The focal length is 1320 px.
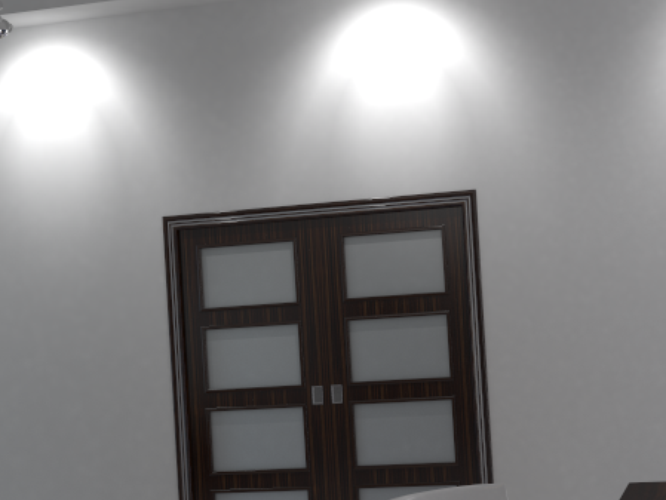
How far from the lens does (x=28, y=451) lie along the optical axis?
7525mm

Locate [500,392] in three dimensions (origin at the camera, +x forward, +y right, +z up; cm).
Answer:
(678, 87, -74)

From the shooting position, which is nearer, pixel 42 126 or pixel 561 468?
pixel 561 468

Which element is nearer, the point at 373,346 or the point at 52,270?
the point at 373,346

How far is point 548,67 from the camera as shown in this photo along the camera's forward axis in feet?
22.3

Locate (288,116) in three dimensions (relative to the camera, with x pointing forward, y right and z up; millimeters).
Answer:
(7187, -237, 718)

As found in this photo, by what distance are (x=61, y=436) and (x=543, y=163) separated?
10.2ft

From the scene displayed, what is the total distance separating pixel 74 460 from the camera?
7440 mm

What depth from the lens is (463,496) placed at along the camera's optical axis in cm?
421

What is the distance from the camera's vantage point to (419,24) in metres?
7.01

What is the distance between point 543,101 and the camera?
22.3 feet

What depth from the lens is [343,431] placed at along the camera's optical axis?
703 cm

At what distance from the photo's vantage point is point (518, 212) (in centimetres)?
680

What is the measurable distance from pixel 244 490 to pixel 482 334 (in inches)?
62.1

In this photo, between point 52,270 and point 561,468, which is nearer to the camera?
point 561,468

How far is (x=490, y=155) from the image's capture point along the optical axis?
686cm

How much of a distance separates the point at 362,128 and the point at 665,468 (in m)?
2.38

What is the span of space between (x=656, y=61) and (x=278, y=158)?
6.76ft

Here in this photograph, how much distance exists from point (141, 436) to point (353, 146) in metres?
1.99

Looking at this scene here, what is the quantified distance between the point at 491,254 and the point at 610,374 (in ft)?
2.86

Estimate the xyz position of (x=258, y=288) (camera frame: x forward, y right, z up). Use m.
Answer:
(7.22, -0.40, -0.21)
